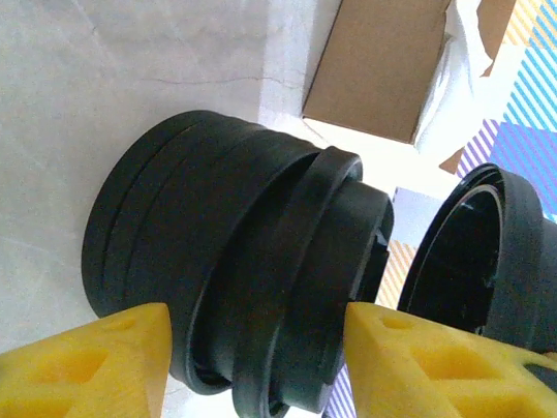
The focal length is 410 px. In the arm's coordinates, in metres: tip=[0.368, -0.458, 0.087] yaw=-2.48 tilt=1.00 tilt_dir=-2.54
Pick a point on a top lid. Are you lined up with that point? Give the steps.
Top lid: pixel (316, 274)
Going straight down, the gripper lands at: (224, 308)
Offset right in the picture ≈ 0.016 m
Offset up in the picture ≈ 0.006 m
Picture right, in the arm's axes = (cos(yaw), sin(yaw)) = (cos(-2.48), sin(-2.48)) = (-0.789, -0.614)
Picture up, in the arm's axes = (-sin(yaw), cos(yaw)) = (0.614, -0.789)
Move = offset right × picture right + offset up × picture up = 0.016 × (-0.789, -0.614) + 0.006 × (0.614, -0.789) = (-0.009, -0.015) m
New position = tip + move = (0.368, -0.458) + (-0.009, -0.015) = (0.359, -0.473) m
Distance to move = √((-0.009)² + (-0.015)²) = 0.017 m
Lined up (within 0.02 m)? 0.017 < 0.02, so yes
